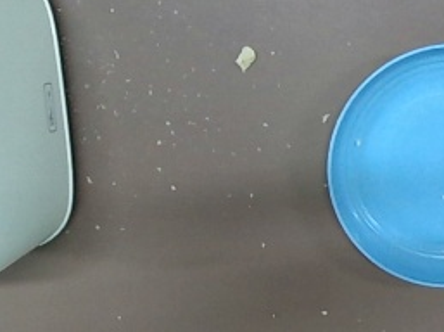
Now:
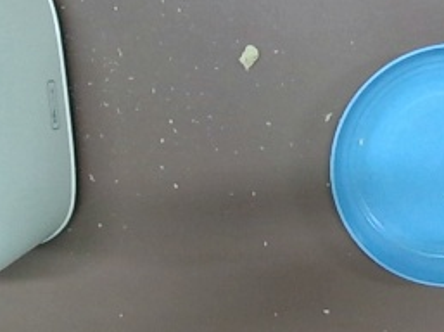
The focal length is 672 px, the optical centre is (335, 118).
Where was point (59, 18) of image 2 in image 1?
[56, 20]
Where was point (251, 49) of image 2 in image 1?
[248, 50]
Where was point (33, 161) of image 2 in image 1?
[30, 164]
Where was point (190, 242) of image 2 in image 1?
[188, 244]
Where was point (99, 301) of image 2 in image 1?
[97, 303]
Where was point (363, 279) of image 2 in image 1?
[361, 280]
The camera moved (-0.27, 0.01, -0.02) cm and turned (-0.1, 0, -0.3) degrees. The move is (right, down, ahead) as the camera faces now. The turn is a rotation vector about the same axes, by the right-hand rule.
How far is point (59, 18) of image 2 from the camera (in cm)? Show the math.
Match in image 1: (56, 20)
Lens distortion: small
Without the rotation = (56, 20) rotated by (0.1, 0, 0.3) degrees = (56, 17)
Disparity in x = 56 - 59 = -3 px, too small to triangulate
Depth ≈ 53.8 cm
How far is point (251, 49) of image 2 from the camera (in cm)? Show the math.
Match in image 1: (248, 50)
Lens distortion: small
Without the rotation = (248, 50) rotated by (0.1, 0, 0.3) degrees = (248, 48)
Disparity in x = 248 - 251 = -3 px, too small to triangulate
Depth ≈ 54.4 cm
